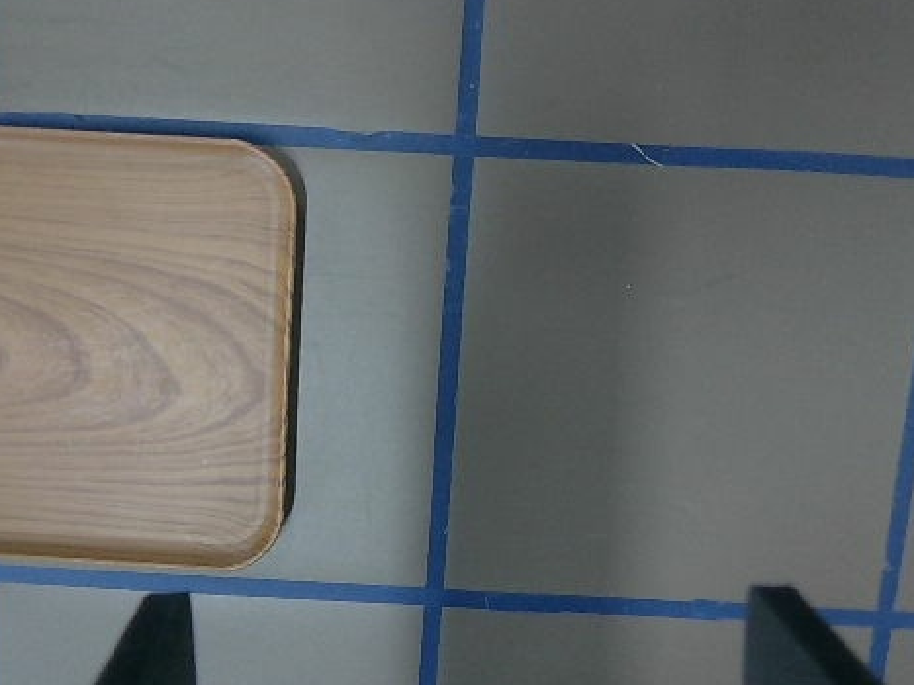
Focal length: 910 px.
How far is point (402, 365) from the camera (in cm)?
47.4
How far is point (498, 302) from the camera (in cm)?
46.9
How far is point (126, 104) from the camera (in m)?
0.46
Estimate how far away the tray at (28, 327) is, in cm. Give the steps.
Physical size ~ 22.8 cm
Edge pixels: (11, 555), (33, 129)
Size in pixels = sqrt((33 - 11)**2 + (555 - 129)**2) = 427 px
Distance = focal length * physical size / size in pixels = 910 * 22.8 / 427 = 48.6 cm
